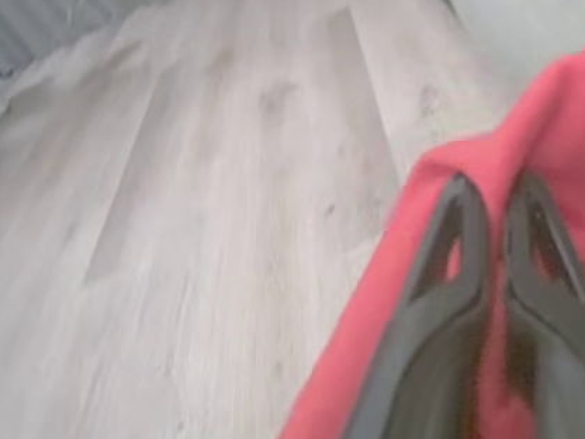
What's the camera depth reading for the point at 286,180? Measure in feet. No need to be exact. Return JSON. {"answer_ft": 5}
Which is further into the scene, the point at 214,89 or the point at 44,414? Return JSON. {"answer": "point at 214,89"}
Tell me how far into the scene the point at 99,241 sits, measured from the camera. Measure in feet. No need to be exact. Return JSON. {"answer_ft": 6}
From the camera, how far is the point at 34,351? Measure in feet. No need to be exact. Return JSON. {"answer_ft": 5}
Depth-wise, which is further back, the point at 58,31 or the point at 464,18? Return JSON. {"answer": "point at 58,31"}
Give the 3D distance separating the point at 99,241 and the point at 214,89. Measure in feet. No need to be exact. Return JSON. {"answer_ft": 2}
